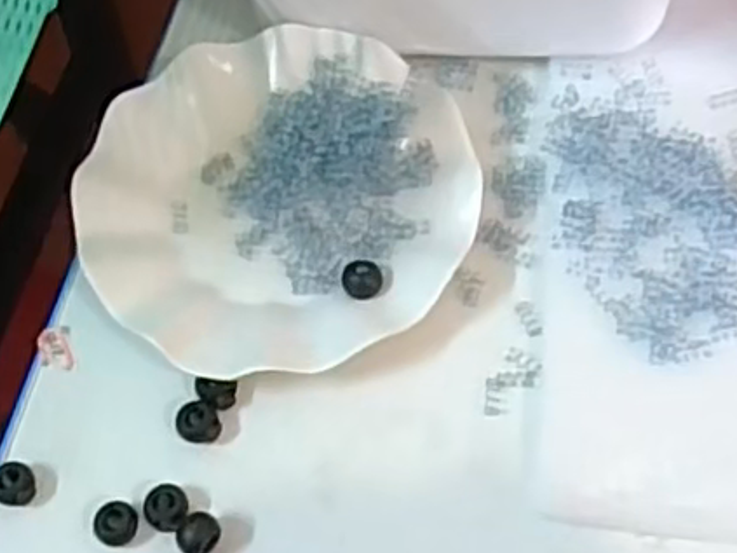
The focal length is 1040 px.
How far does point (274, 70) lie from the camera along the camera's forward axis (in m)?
0.53

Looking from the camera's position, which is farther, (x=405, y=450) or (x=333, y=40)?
(x=333, y=40)

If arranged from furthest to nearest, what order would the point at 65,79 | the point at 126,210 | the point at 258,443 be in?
the point at 65,79 > the point at 126,210 > the point at 258,443

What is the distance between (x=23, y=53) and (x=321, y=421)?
19.5 centimetres

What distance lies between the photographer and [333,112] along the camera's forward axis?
50.6 cm

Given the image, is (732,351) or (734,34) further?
(734,34)

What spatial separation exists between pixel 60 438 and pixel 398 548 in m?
0.15

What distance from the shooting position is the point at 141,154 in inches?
19.63

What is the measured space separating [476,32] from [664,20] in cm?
10.1

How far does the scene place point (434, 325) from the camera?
1.535ft

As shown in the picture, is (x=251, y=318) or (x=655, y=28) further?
(x=655, y=28)

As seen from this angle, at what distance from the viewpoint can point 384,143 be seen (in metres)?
0.49

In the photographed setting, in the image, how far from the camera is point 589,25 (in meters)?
0.52

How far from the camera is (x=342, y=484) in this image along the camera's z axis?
1.422 ft

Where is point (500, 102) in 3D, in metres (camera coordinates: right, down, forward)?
(0.068, -0.089, 0.535)

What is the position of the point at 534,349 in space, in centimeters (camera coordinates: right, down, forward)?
(7.2, 3.2, 46.0)

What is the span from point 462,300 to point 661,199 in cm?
10.5

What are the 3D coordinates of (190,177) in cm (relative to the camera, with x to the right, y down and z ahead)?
(-8.7, -4.9, 50.3)

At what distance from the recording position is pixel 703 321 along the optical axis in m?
0.46

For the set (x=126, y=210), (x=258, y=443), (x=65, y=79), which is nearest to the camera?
(x=258, y=443)

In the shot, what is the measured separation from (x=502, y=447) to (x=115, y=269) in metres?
0.19

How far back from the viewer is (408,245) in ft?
1.55

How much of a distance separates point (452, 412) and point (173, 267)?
0.14m
